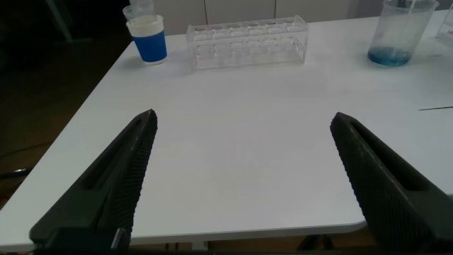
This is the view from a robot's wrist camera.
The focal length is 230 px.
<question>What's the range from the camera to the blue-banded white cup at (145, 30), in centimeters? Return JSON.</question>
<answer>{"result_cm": 47.1}</answer>
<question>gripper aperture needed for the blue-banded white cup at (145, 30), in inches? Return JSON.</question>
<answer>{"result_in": 2.5}</answer>
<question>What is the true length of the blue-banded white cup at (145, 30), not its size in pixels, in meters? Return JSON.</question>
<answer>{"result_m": 0.099}</answer>
